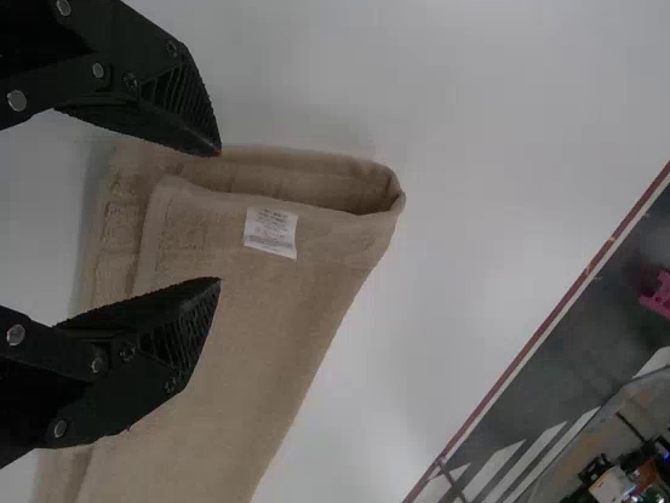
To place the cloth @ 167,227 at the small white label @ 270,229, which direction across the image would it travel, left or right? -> Right.
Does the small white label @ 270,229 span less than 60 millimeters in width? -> Yes.
